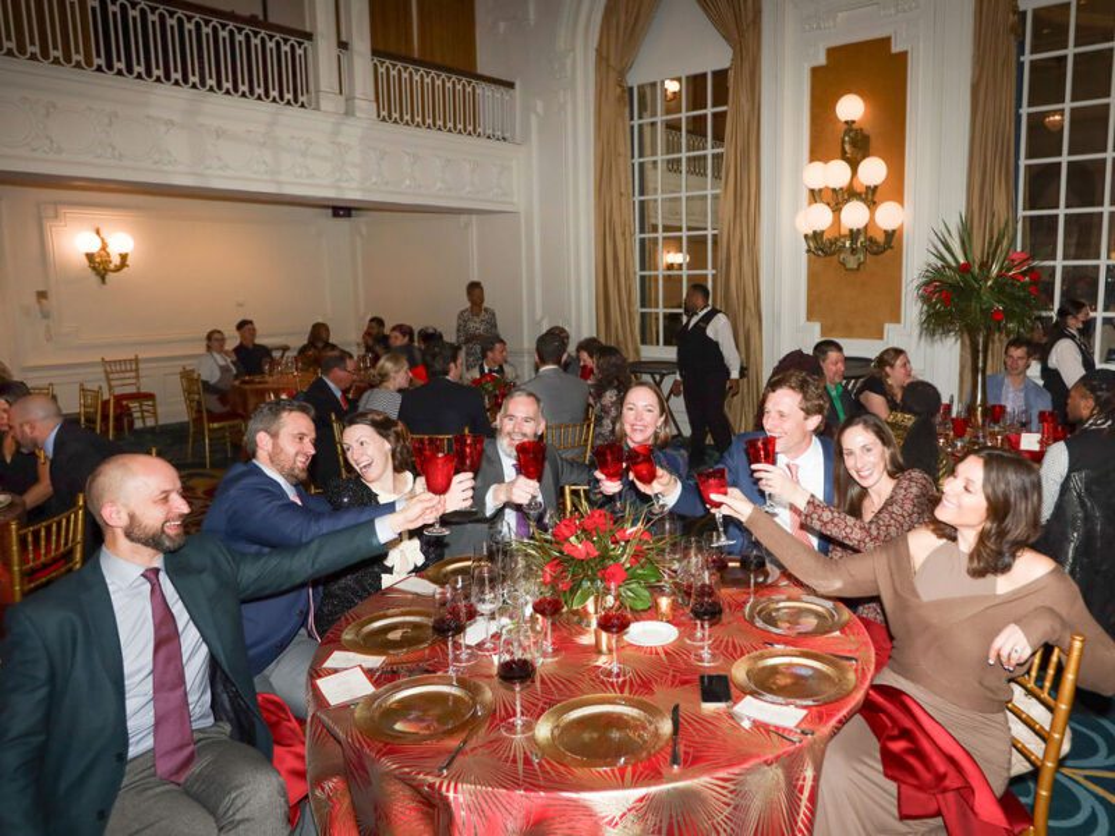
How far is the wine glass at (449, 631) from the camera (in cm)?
208.6
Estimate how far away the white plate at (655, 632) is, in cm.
224.2
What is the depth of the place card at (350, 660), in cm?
214.5
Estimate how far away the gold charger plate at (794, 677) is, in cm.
198.1
